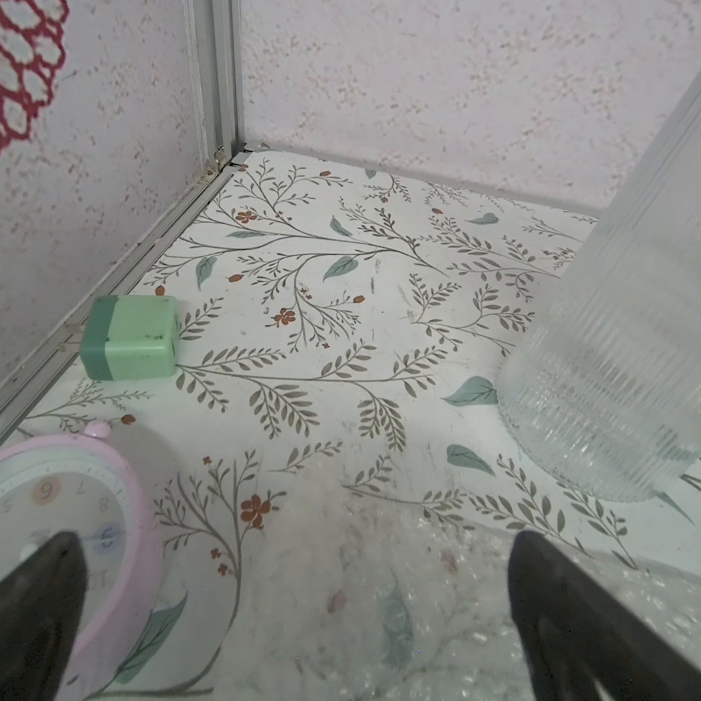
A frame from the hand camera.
**how far do the fingers have to go forward to get to the pink clock seen at [56, 482]
I need it in cm.**
6.7 centimeters

**How far in front of the end effector tip, along its axis, is the green block seen at [132, 325]? I need it in cm.**
14.0 centimeters

